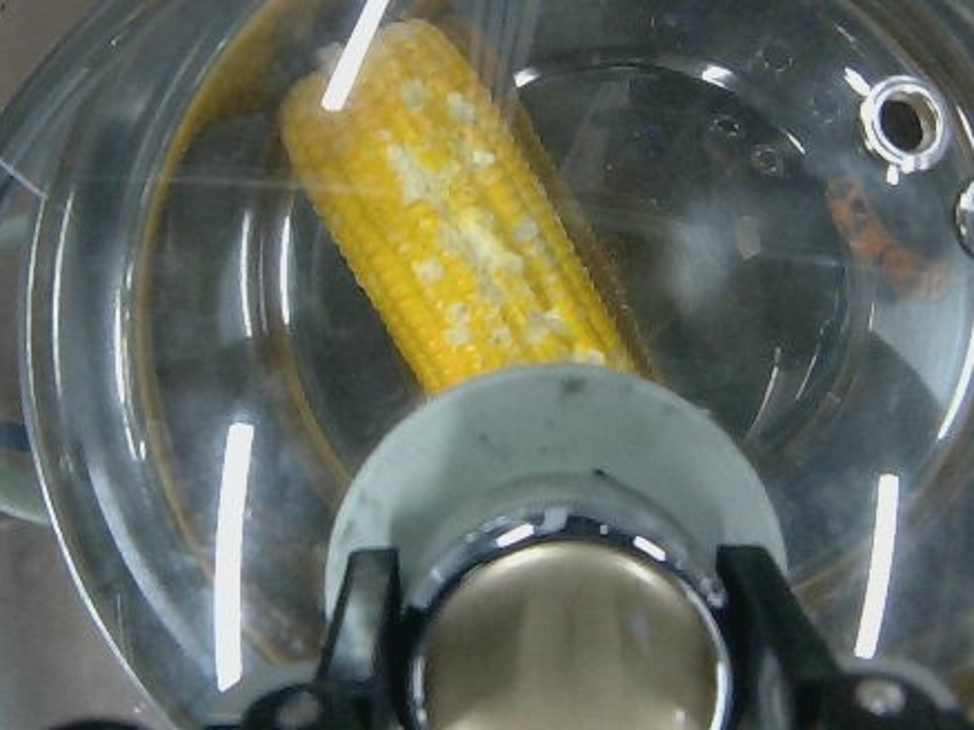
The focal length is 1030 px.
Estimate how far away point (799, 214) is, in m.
0.268
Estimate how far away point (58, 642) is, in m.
0.214
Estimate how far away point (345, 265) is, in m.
0.266
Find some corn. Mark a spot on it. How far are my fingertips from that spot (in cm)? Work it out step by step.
Where the fingertips would meet: pixel (556, 604), depth: about 16.0 cm
Corn: pixel (423, 188), depth: about 23.7 cm
Ahead = object depth - fingertip depth = 23.7 - 16.0 = 7.7 cm
Right of the fingertips: about -2.5 cm
Down from the fingertips: about -6.8 cm
Total distance = sqrt(ahead^2 + right^2 + down^2) = sqrt(7.7^2 + (-2.5)^2 + (-6.8)^2) = 10.6 cm
